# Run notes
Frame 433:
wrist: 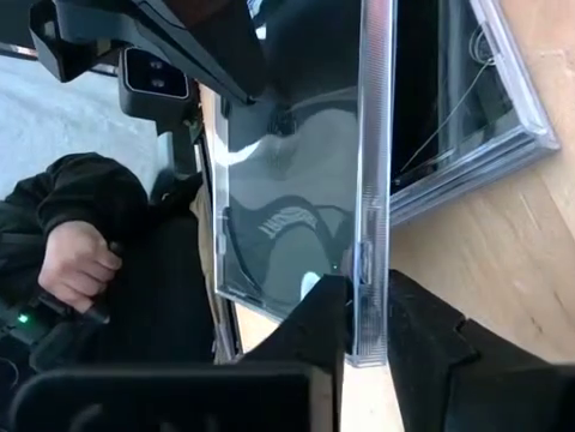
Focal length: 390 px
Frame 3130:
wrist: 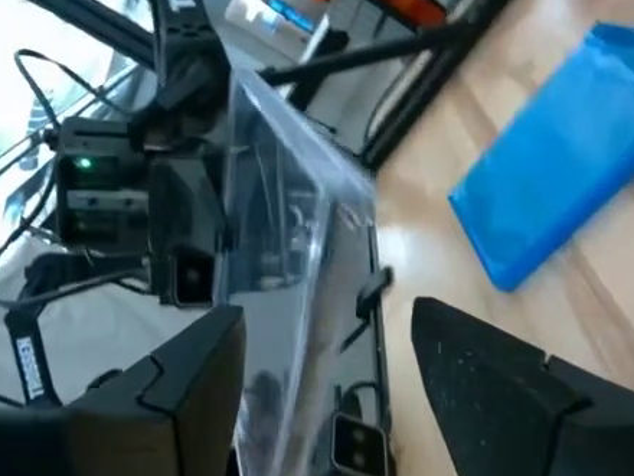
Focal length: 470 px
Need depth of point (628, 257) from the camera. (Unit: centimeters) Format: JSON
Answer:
{"estimate_cm": 25.5}
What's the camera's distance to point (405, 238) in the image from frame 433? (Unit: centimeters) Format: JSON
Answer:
{"estimate_cm": 12.6}
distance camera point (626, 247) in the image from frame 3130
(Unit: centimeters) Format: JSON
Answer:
{"estimate_cm": 26.0}
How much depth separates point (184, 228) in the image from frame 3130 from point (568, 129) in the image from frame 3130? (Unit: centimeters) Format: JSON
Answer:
{"estimate_cm": 7.7}
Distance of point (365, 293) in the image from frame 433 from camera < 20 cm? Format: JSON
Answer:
{"estimate": true}
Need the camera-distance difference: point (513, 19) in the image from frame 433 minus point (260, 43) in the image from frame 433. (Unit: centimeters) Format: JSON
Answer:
{"estimate_cm": -6.1}
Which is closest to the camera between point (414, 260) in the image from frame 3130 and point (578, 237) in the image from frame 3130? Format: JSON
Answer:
{"estimate": "point (578, 237) in the image from frame 3130"}
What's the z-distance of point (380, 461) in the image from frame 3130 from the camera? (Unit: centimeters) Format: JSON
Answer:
{"estimate_cm": 33.2}
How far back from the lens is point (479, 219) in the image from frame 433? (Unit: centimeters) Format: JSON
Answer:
{"estimate_cm": 10.5}
